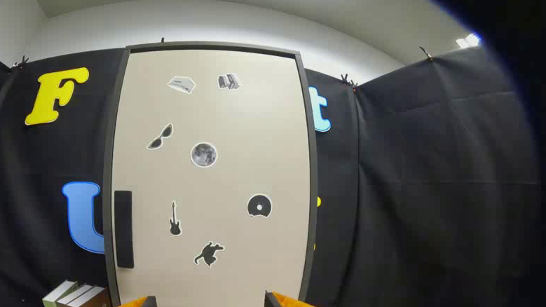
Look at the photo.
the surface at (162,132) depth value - 35.1 centimeters
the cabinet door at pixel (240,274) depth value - 32.6 centimeters
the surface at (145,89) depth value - 35.7 centimeters
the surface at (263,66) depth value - 44.4 centimeters
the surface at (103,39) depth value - 91.4 centimeters
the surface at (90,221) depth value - 61.6 centimeters
